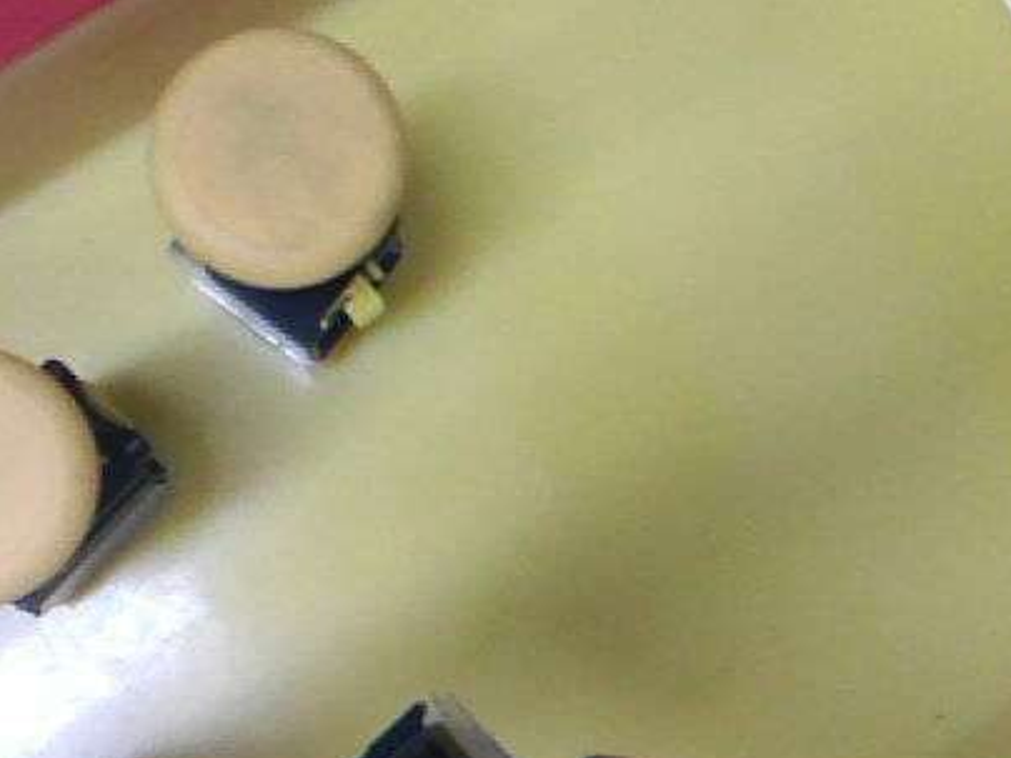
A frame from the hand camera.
Q: If this photo were flipped left to right, which half would the yellow button at pixel x=276, y=143 appear in, right or left?
A: Right
Q: Suppose the picture is shown in a mirror. Does the yellow button at pixel x=276, y=143 then appear on the right?
A: Yes
